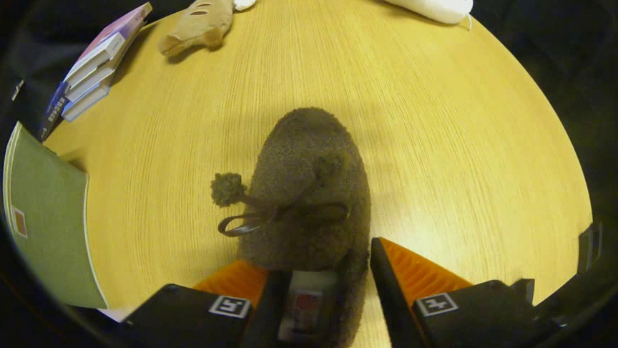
Point to the wooden counter, then give the depth in inches. Write "absent" for anything that's not in the picture. 444,119, 8.2 inches
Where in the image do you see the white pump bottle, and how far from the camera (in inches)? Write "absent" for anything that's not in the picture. absent
Along the viewing direction, how far away is the point at 378,157, in inches? 8.1
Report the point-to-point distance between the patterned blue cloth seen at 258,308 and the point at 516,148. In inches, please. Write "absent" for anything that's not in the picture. absent
